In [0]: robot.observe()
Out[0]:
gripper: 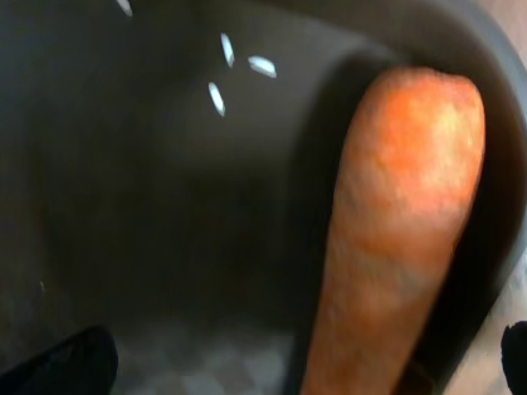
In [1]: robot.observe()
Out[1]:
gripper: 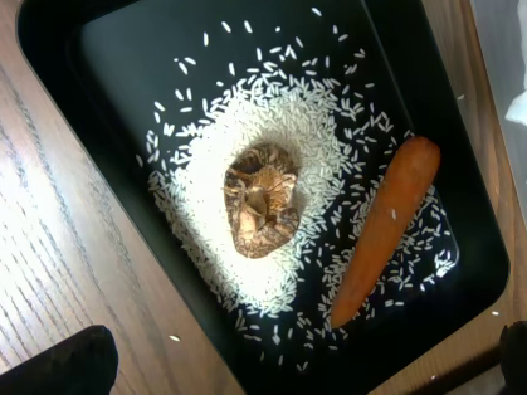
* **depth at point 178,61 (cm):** 23
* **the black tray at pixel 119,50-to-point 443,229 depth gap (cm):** 6
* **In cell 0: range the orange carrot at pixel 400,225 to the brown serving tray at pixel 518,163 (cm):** 4
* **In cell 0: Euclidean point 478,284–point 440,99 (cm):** 6
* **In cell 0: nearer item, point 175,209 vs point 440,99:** point 440,99
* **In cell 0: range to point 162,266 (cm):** 13
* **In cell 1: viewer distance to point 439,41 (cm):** 26
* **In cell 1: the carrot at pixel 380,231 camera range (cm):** 25
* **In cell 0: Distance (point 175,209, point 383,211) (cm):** 7
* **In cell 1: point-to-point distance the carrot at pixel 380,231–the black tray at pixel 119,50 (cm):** 18
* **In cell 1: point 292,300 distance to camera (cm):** 27
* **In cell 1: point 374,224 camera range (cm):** 25
